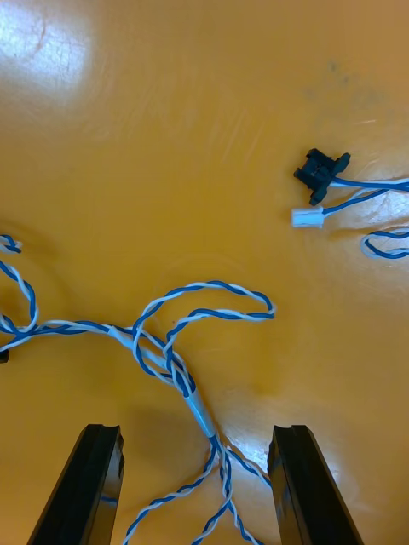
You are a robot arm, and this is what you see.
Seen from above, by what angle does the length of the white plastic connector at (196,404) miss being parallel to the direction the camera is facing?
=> around 19°
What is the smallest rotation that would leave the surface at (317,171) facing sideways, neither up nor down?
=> around 77°
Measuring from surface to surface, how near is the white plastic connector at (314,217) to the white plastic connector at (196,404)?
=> around 61 millimeters
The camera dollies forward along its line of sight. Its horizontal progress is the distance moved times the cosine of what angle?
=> around 73°
